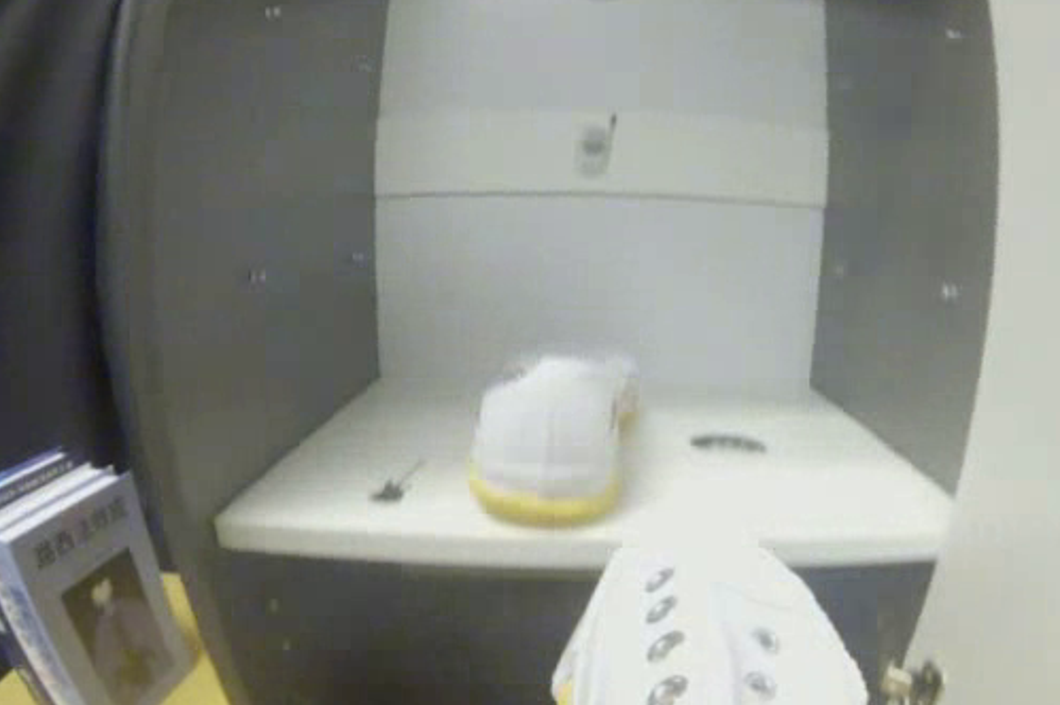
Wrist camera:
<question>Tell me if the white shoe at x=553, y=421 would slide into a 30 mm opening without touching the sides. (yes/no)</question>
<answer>No.</answer>
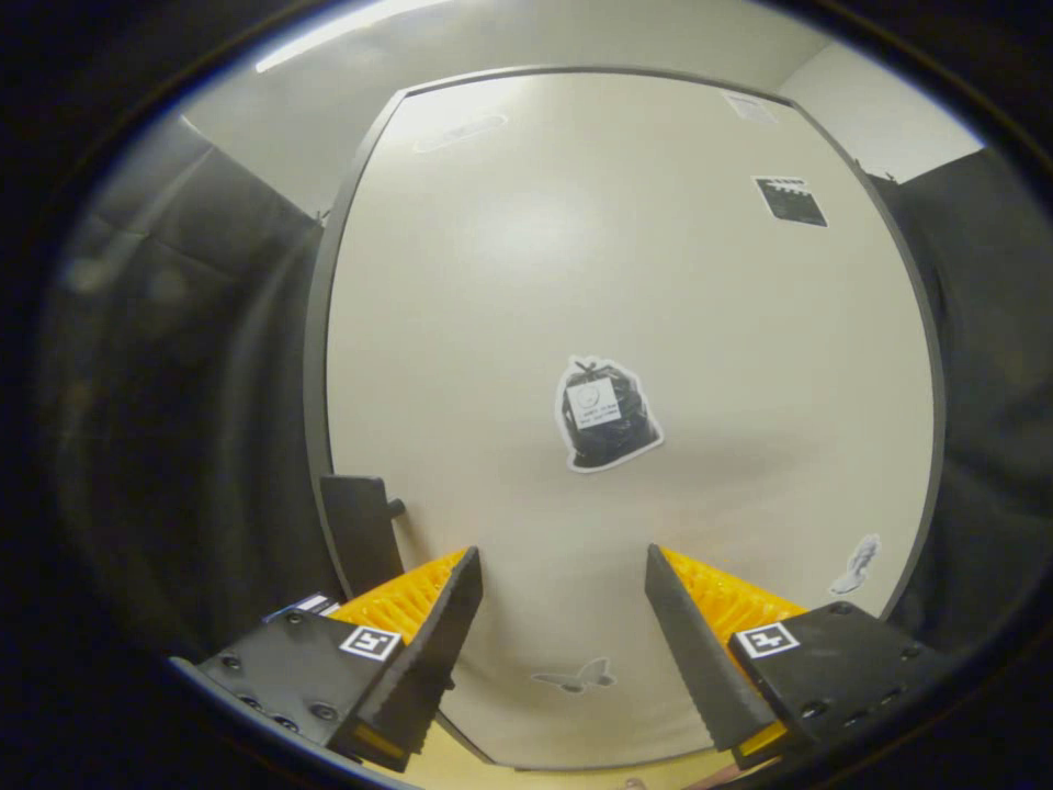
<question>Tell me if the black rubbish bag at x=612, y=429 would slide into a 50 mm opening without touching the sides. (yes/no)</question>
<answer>Yes.</answer>
